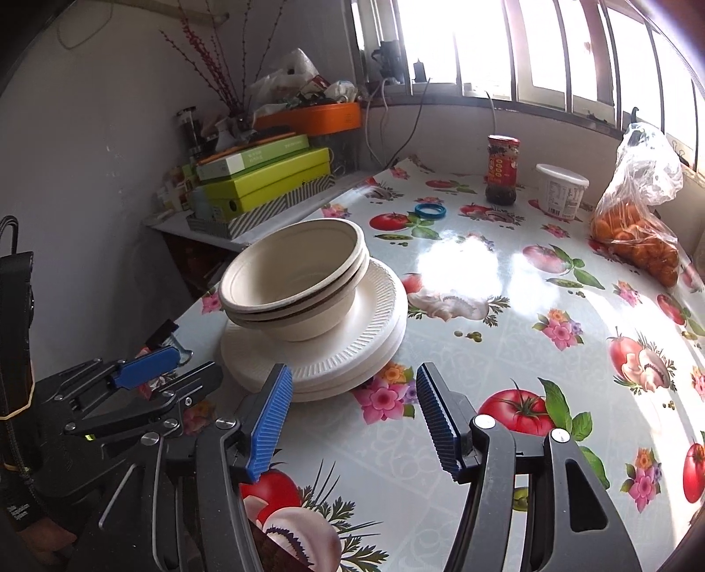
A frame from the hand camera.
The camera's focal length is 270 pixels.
<question>How far is the surface at (205,283) from me, looking through this camera? Use mm.</question>
<answer>897 mm</answer>
<question>How far is the surface at (395,307) from me, looking through this camera? Use mm.</question>
<answer>221 mm</answer>
<question>How far is the surface at (130,188) from me, looking through this camera? Use mm.</question>
<answer>688 mm</answer>
<question>How far is the surface at (296,453) from me, looking through this camera? Use mm.</question>
<answer>166 mm</answer>
<question>How far is the surface at (275,123) from me, looking through this camera? Use mm.</question>
<answer>602 mm</answer>
<question>How far is the surface at (470,131) from me, looking through this camera? Use mm.</question>
<answer>537 mm</answer>
<question>Compute the depth of the surface at (375,344) in camera coordinates. Use mm.</question>
<answer>194 mm</answer>
